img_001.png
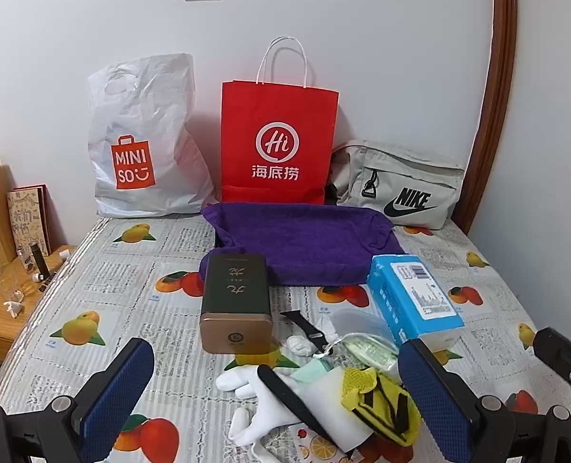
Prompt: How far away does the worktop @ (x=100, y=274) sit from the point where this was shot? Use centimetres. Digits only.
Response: 40.5

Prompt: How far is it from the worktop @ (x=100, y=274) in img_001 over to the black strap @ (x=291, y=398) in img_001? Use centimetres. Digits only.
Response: 35.8

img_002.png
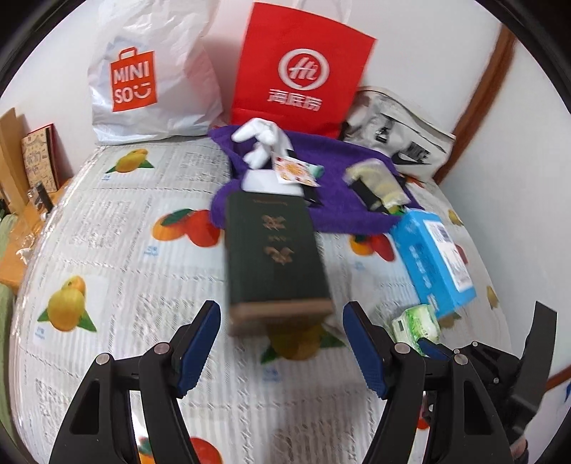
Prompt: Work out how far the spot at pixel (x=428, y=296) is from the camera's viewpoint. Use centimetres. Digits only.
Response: 24.5

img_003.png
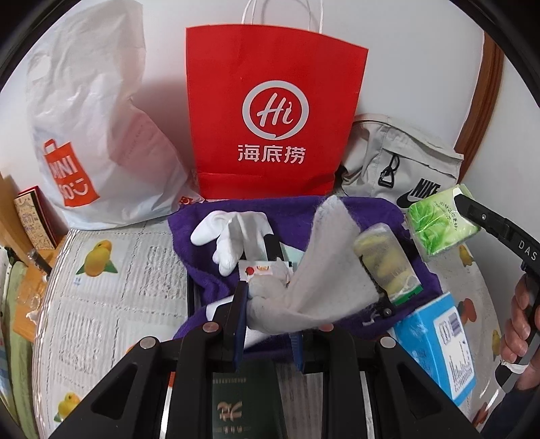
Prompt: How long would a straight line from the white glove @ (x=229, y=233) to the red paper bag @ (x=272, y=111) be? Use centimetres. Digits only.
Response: 16.5

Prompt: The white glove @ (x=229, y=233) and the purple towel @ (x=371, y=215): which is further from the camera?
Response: purple towel

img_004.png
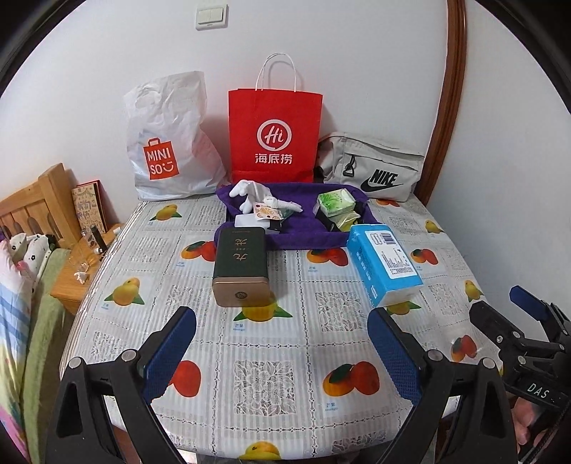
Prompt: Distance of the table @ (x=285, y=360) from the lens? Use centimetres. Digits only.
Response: 27.4

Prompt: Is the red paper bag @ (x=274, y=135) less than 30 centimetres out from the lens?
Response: No.

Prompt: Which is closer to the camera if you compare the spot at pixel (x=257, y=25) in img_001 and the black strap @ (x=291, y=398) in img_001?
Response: black strap @ (x=291, y=398) in img_001

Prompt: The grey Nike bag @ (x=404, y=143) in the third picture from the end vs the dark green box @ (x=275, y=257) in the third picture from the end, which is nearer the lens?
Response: dark green box

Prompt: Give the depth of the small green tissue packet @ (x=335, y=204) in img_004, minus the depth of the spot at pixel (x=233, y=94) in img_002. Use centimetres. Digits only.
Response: 12.2

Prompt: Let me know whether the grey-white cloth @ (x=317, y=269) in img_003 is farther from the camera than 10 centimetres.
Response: No.

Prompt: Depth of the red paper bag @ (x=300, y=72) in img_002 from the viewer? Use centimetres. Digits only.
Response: 29.4

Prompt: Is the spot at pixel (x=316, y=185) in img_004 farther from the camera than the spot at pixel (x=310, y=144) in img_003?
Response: Yes.

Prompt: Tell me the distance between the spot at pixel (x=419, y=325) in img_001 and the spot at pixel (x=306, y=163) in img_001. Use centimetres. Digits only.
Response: 39.6

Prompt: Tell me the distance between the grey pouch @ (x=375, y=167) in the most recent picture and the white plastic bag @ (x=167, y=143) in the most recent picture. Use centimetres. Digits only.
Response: 53.8

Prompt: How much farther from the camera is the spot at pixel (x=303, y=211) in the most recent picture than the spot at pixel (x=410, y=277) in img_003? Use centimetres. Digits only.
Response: 30.4

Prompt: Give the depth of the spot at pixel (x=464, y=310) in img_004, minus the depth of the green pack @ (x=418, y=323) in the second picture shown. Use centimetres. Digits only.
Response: 12.6

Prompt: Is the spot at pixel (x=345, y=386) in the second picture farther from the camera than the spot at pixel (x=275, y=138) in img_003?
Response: No.

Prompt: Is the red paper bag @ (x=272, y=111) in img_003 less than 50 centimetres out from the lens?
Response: Yes.

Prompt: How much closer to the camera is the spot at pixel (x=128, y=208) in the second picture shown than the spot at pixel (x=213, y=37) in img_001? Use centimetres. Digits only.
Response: 32.1

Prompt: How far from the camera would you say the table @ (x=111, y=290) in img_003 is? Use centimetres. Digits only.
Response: 21.3

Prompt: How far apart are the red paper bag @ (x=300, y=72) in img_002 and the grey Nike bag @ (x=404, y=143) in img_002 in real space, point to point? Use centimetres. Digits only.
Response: 28.3

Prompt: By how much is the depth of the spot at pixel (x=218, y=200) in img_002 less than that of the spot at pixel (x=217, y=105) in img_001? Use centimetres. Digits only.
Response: 40.6

